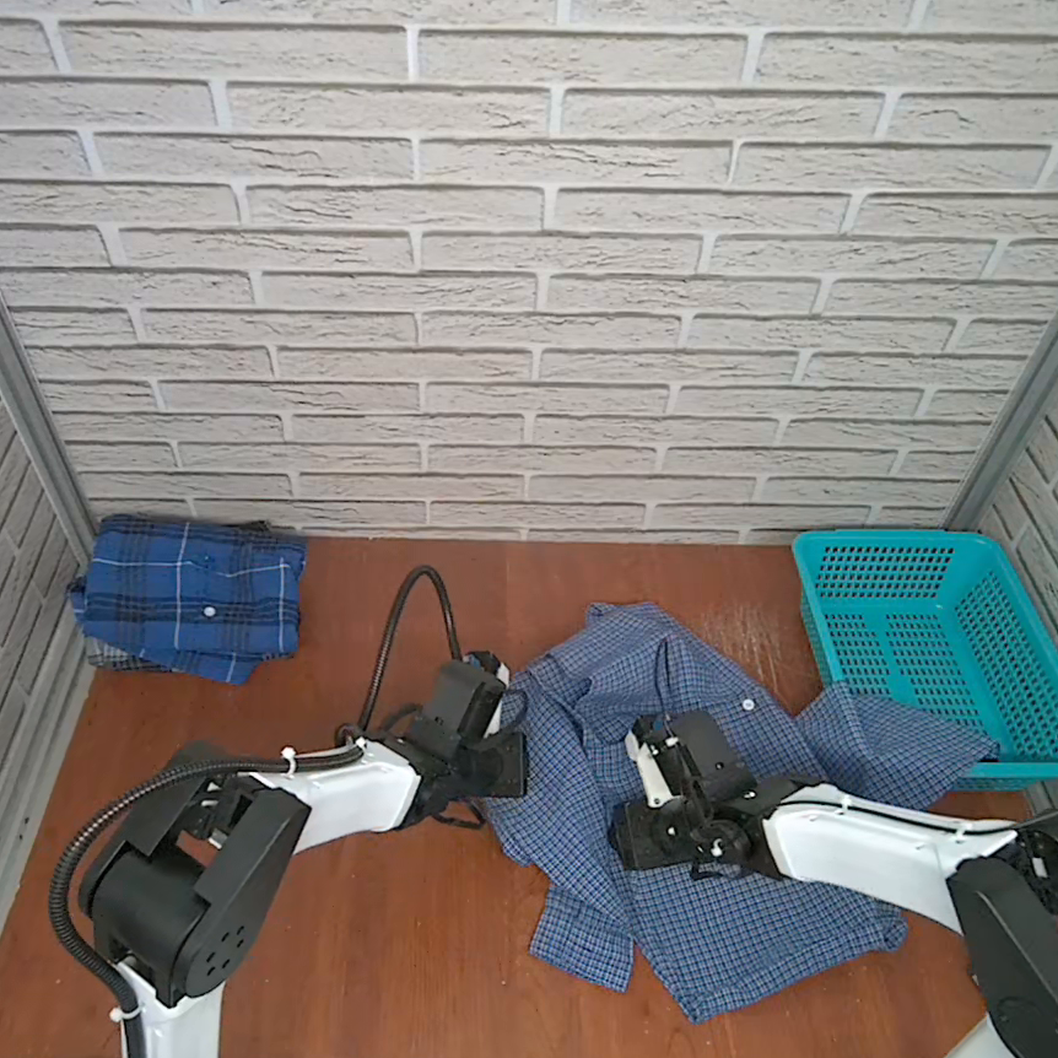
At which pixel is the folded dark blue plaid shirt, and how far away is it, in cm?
(145, 593), 105.3 cm
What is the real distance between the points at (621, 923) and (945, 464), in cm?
76.4
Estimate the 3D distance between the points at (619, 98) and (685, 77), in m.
0.06
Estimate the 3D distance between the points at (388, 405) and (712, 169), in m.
0.45
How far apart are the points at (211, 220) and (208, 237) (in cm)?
1.8
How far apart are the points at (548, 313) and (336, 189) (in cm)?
26.4
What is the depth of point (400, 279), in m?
0.98
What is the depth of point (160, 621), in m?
1.04
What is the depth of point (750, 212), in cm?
92.8
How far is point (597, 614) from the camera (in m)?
1.13
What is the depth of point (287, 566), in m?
1.10
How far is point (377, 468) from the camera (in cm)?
117.7
